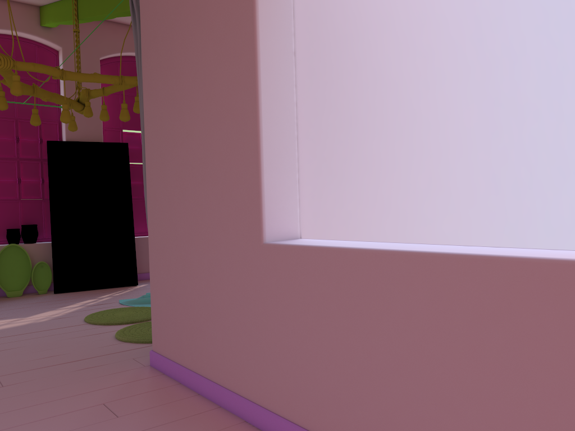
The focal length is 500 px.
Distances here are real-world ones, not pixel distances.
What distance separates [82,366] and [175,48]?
2.31 metres

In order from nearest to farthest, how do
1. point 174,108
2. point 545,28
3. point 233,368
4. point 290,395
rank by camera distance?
point 290,395, point 233,368, point 174,108, point 545,28

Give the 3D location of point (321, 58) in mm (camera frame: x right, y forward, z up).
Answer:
(187, 2744, 897)

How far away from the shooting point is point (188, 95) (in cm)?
295

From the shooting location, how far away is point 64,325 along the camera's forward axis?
16.2 feet

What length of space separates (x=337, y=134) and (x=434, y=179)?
923mm

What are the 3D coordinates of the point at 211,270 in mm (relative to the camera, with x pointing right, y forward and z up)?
(-431, 2820, -281)

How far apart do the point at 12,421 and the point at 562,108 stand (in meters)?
4.89

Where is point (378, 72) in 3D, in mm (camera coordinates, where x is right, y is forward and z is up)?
(551, 3027, 904)

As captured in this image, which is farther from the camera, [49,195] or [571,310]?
[49,195]

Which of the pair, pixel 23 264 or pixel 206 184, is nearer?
pixel 206 184

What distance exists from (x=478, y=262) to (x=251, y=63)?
4.89 ft

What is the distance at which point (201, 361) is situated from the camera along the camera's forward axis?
2961 millimetres

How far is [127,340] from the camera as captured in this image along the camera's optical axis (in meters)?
4.22

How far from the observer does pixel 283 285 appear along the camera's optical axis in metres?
2.29

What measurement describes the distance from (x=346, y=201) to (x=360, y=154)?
30cm

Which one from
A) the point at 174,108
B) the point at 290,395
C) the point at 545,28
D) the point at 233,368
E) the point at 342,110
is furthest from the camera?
the point at 545,28

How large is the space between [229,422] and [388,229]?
1.45 metres

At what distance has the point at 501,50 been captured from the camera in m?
3.90

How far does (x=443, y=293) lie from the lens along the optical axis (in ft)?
5.30

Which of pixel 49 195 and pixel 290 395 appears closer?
pixel 290 395

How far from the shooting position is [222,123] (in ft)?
8.75

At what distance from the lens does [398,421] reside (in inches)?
70.2
